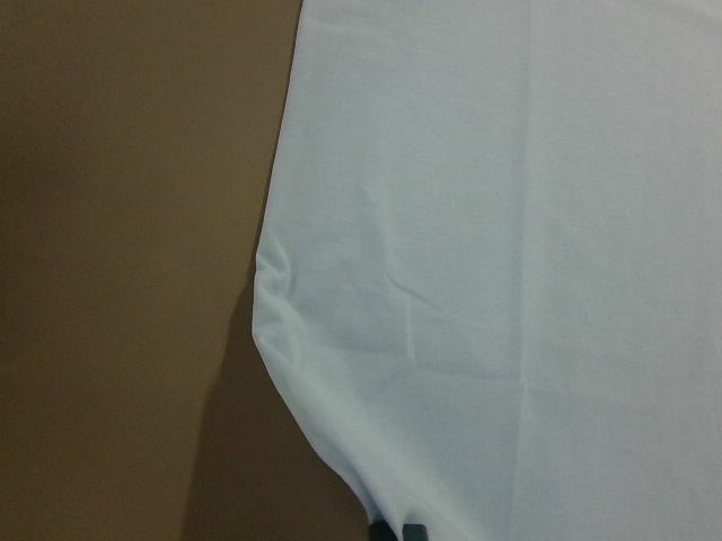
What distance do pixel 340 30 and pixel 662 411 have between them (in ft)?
0.88

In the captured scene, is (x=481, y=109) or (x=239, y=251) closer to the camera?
(x=239, y=251)

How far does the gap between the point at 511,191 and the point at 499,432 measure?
0.420 feet

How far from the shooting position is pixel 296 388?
8.79 inches

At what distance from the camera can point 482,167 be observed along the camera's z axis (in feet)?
0.94

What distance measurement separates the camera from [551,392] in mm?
262

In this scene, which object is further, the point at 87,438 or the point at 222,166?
the point at 222,166

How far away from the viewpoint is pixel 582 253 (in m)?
0.29

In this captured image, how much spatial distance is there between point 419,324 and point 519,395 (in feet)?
0.20

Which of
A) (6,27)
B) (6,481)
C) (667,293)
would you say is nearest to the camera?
(6,481)

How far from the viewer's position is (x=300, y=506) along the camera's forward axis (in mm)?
220

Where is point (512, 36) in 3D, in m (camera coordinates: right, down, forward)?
(0.092, -0.144, 0.319)

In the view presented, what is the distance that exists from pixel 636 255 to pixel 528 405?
0.371 feet

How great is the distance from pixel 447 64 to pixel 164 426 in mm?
240

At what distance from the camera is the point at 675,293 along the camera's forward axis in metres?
0.30

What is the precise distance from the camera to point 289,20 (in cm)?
28.4

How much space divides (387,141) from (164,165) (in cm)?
11.3

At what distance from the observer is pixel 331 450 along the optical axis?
0.658 feet

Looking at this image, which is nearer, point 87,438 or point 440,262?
point 87,438

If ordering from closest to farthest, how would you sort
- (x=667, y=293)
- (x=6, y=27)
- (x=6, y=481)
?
(x=6, y=481), (x=6, y=27), (x=667, y=293)

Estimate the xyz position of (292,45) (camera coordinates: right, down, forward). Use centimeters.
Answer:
(-3.7, -12.2, 28.0)

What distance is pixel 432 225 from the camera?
0.888ft

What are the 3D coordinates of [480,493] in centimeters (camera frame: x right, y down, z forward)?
(5.4, 10.1, 24.0)
